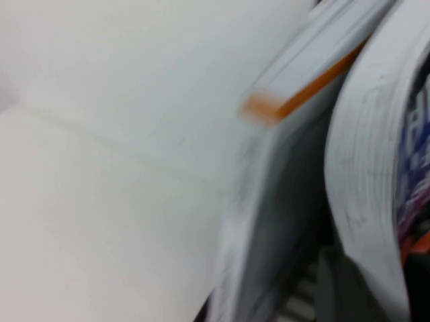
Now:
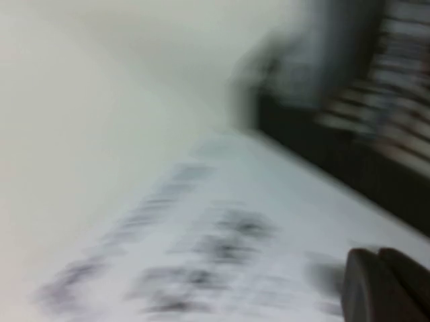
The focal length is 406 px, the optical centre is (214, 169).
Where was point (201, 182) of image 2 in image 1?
out of view
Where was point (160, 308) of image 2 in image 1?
out of view
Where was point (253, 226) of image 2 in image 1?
out of view
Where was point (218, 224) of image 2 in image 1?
out of view
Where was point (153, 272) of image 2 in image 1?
out of view
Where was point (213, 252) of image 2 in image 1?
out of view
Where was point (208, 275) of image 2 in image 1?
out of view
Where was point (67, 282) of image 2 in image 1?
out of view
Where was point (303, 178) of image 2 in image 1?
out of view
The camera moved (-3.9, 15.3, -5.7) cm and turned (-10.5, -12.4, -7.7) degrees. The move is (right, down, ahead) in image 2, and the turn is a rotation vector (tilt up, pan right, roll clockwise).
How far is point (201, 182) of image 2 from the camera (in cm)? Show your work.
Same point in image 1: out of view, so can't triangulate
Depth ≈ 31.5 cm
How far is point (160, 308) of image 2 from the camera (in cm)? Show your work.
Same point in image 1: out of view, so can't triangulate
Depth ≈ 25.3 cm
